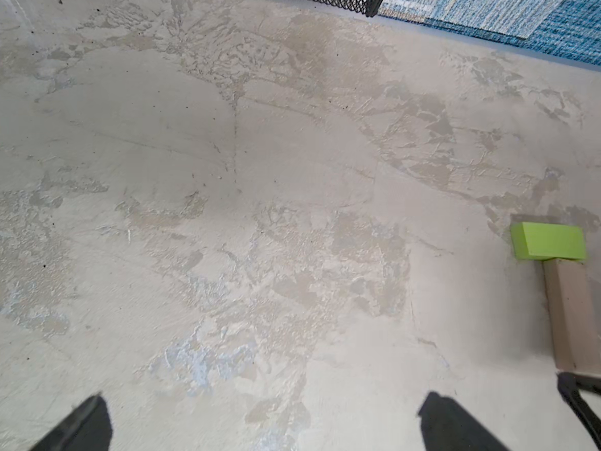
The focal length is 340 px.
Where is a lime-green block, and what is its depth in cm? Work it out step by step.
Location: (541, 242)
Edges: (512, 241), (584, 241)
Size in the image = 584 - 512 = 72 px
True size: about 6.7 cm
Depth = focal length * true size / size in the image = 340 * 6.7 / 72 = 31.6 cm
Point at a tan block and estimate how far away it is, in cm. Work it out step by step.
Location: (568, 288)
Edges: (550, 319), (593, 313)
Size in the image = sqrt((593 - 550)^2 + (319 - 313)^2) = 43 px
True size: about 3.7 cm
Depth = focal length * true size / size in the image = 340 * 3.7 / 43 = 29.3 cm
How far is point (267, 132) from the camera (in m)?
0.320
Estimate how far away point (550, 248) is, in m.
0.312
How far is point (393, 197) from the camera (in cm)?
31.9
